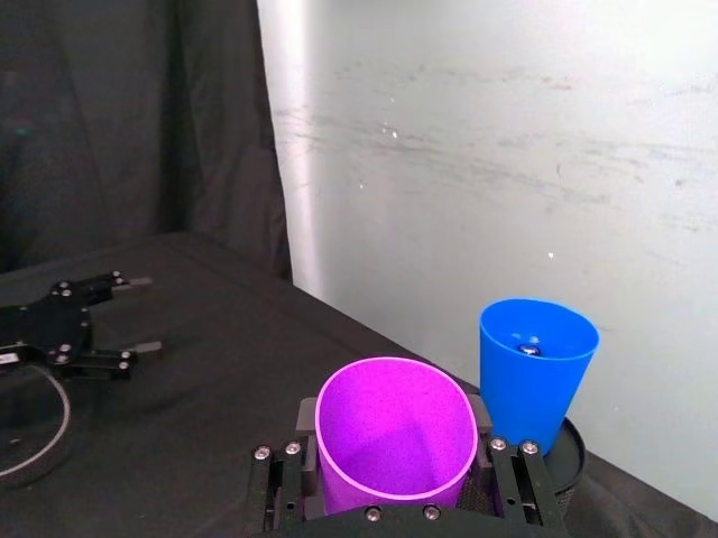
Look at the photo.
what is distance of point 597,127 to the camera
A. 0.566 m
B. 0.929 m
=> A. 0.566 m
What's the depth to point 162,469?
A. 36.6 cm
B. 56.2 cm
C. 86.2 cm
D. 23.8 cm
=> A. 36.6 cm
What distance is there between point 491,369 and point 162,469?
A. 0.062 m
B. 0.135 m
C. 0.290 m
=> C. 0.290 m
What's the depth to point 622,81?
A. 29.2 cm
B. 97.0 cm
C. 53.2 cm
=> C. 53.2 cm
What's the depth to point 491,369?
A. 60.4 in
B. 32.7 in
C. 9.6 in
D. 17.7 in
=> C. 9.6 in
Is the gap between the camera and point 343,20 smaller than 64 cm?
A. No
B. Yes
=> A. No
